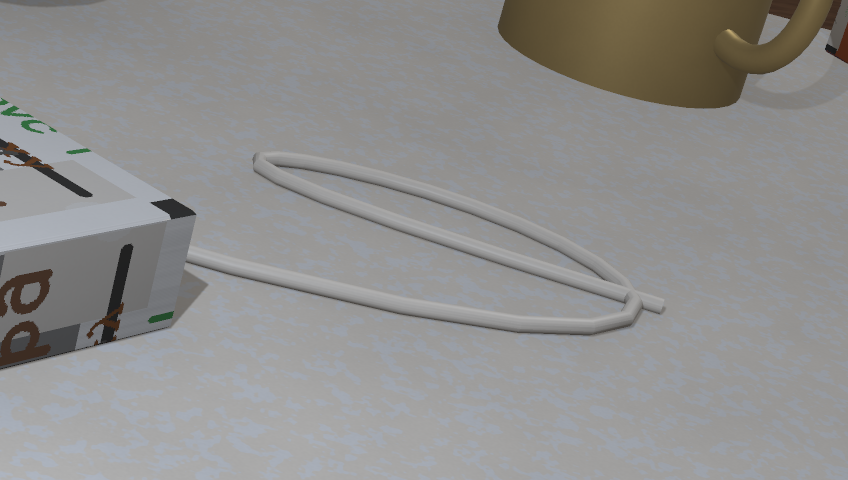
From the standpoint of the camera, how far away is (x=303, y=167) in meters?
0.538

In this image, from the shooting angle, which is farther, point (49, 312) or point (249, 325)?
point (249, 325)

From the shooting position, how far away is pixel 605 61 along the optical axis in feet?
2.243

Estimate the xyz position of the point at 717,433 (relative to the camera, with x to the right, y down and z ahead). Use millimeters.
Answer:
(66, 44, 454)

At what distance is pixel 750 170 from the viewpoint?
2.117 ft

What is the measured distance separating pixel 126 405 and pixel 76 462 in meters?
0.027

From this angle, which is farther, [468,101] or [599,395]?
[468,101]

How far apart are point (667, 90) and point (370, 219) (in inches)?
7.94

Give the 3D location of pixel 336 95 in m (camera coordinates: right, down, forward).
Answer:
(-0.026, -0.043, 0.606)

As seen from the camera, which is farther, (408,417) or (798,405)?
(798,405)

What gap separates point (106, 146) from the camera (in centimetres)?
51.8

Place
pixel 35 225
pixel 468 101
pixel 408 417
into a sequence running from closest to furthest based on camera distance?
pixel 35 225, pixel 408 417, pixel 468 101

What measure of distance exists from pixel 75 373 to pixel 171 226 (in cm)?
3.7

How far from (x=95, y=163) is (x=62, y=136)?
14 mm

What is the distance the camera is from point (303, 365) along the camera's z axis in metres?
0.431

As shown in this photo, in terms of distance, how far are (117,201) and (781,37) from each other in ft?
1.029

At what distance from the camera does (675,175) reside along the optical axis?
620mm

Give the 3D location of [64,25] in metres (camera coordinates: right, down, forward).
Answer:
(-0.107, -0.064, 0.600)

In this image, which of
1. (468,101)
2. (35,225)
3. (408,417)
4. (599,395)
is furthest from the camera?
(468,101)

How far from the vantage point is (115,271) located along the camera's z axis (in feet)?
1.337

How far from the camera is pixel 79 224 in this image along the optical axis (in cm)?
39.8

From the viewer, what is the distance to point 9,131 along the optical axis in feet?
1.422
